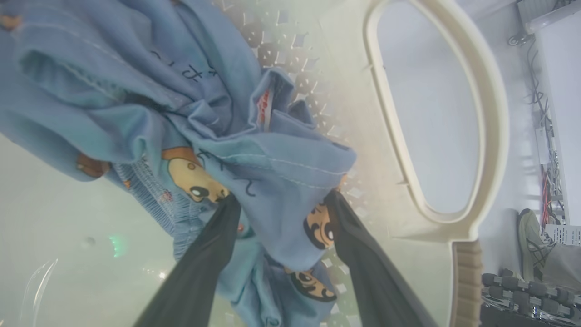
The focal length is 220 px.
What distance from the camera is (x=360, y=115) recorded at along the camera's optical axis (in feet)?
0.345

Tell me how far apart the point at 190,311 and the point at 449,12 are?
0.123 m

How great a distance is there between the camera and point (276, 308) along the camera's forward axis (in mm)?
115

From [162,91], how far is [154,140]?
1.9 cm

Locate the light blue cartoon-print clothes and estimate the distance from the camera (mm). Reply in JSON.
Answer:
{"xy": [135, 90], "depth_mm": 75}

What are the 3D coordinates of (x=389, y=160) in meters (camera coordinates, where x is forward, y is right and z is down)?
(0.104, 0.047, -0.006)

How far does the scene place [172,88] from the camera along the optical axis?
0.290 ft

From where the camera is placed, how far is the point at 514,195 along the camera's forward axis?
0.718m

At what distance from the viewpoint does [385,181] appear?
0.108 meters

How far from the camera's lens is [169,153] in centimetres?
8.7

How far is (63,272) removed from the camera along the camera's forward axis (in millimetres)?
127

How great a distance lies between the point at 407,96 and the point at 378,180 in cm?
31.1

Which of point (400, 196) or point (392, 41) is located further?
point (392, 41)

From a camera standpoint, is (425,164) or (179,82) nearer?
(179,82)

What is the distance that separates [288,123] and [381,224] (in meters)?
0.072

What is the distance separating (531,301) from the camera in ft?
1.077

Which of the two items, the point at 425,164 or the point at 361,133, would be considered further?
the point at 425,164

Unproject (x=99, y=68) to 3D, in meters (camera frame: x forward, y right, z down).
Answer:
(0.071, -0.064, -0.036)

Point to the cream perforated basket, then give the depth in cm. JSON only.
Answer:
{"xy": [494, 114], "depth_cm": 7.5}
